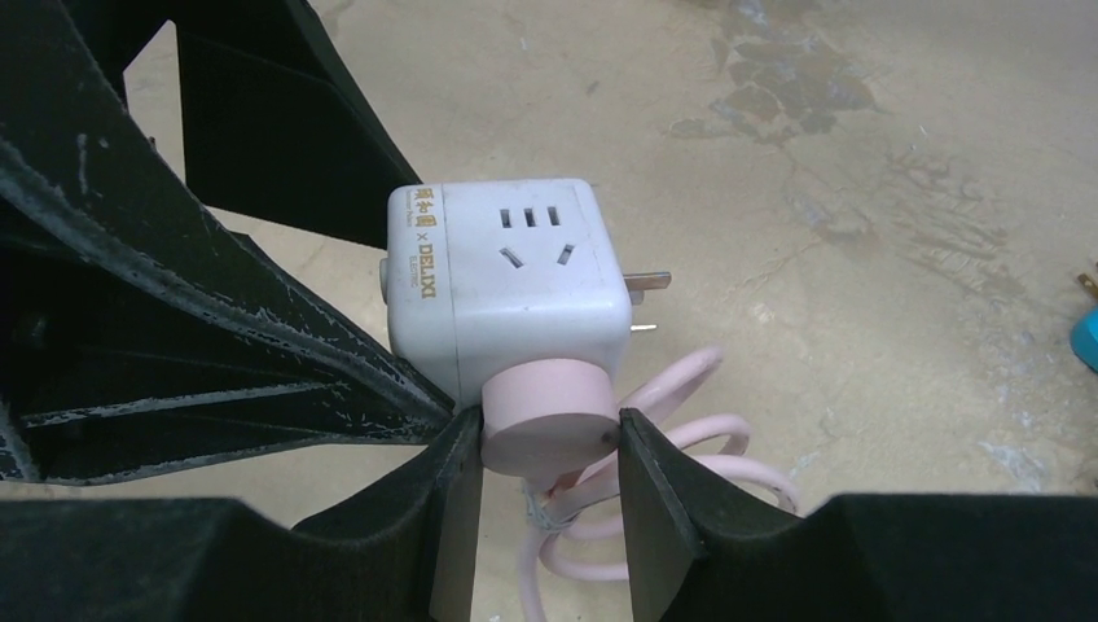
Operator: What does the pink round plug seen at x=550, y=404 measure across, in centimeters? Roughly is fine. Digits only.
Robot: 3
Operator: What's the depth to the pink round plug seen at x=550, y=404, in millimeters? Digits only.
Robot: 127
